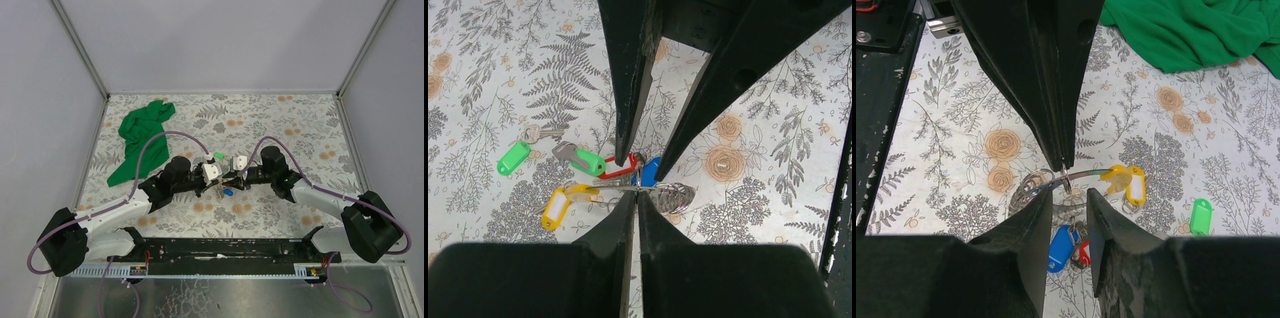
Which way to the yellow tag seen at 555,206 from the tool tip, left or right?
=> left
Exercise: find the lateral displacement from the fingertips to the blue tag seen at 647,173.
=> 1.1 centimetres to the right
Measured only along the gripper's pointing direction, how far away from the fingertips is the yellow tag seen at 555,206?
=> ~6.2 centimetres
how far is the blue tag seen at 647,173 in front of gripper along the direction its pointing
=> ~8.7 centimetres
